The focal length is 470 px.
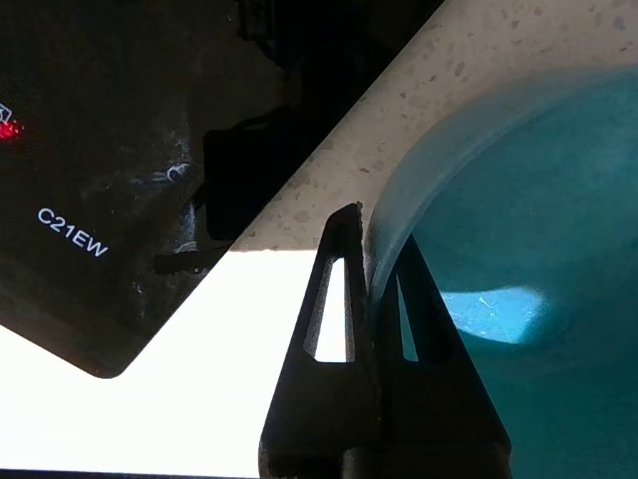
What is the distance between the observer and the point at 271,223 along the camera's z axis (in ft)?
0.497

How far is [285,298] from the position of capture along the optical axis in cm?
16.1

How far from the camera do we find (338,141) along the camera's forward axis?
143 millimetres

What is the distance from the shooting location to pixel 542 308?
168 millimetres

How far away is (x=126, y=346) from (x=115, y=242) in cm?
4.0

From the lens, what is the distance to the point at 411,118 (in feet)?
0.472

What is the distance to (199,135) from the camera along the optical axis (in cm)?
13.9

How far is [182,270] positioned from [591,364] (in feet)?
0.476

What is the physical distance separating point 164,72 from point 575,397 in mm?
169

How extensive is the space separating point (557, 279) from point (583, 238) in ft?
0.056

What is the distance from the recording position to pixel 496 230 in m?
0.157

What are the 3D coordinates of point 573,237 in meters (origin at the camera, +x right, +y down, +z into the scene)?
(0.086, -0.001, 0.158)

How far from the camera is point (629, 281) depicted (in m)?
0.157

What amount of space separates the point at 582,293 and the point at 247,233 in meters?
0.119

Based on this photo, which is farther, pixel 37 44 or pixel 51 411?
pixel 51 411

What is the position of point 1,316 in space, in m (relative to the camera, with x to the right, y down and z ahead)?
(-0.109, 0.026, 0.157)

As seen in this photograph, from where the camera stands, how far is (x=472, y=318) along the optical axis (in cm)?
16.9

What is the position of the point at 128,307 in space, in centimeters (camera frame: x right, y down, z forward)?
(-6.6, 2.4, 16.0)
